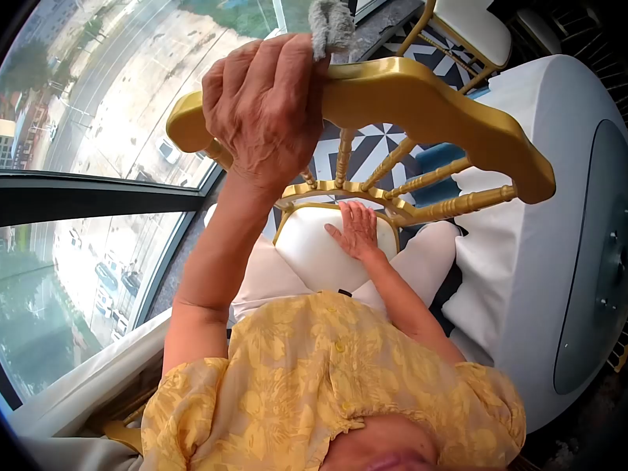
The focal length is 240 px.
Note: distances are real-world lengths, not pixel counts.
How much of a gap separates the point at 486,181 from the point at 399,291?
16.20 inches

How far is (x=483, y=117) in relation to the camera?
15.8cm

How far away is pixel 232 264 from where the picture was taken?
0.251 m

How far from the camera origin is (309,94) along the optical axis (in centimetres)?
15.1

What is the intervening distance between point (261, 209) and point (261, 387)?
0.182m

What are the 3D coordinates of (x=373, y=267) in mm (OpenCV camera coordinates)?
(132, 71, 525)

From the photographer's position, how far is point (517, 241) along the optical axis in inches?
13.11

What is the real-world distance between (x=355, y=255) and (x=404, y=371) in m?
0.351

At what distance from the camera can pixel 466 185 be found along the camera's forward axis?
0.575 metres

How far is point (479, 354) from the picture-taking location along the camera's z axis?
1.544 feet

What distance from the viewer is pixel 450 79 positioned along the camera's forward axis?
95.0 centimetres

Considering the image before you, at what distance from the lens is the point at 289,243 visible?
631 millimetres

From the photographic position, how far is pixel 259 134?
0.522ft

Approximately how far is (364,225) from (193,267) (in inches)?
16.98

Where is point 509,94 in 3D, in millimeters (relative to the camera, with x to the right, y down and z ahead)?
(558, -406, 423)

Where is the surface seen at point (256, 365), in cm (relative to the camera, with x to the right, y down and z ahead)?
(-6.5, 14.3, 23.2)

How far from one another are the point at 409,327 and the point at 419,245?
0.274 meters
